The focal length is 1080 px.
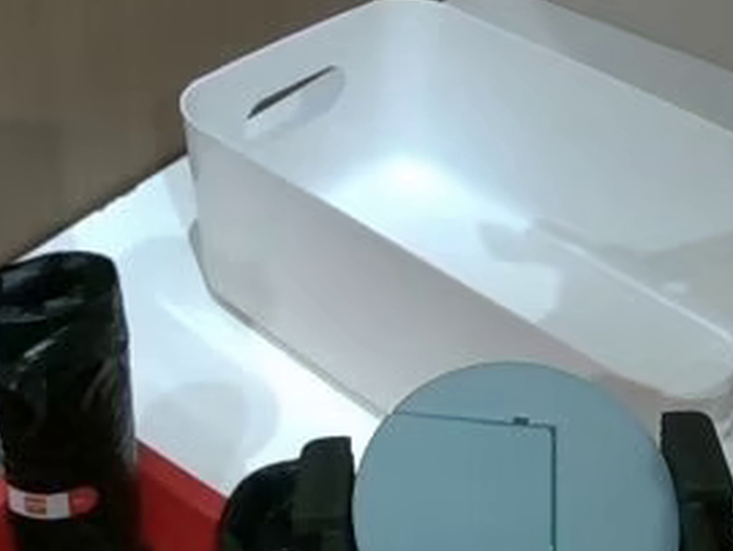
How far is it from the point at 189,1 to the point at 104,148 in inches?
3.80

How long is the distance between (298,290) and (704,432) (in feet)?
1.176

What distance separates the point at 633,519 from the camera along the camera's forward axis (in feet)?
0.557

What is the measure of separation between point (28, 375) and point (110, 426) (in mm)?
40

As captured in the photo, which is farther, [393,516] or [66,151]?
[66,151]

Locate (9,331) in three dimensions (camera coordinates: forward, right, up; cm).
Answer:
(34.1, -10.7, -1.6)

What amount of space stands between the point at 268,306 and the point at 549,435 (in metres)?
0.381

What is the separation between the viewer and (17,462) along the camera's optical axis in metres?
0.362

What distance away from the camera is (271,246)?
52.0cm

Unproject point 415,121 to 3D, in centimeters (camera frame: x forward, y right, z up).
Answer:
(66.7, 3.1, 9.7)

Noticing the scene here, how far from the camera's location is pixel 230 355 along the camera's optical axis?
1.842 feet

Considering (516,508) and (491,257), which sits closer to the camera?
(516,508)

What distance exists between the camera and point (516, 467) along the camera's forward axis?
177 mm

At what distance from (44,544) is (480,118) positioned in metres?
0.357

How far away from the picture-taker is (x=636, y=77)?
0.790m

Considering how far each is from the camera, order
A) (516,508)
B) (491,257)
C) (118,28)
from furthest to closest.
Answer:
(491,257)
(118,28)
(516,508)

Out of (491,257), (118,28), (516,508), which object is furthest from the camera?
(491,257)

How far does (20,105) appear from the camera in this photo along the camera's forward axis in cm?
55.1

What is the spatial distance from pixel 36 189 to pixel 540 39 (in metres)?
0.415

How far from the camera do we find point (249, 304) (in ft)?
1.847

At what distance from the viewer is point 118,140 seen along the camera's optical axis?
625mm

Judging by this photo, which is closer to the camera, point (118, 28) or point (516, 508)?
point (516, 508)

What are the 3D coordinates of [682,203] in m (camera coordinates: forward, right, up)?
(0.573, 0.172, 0.039)
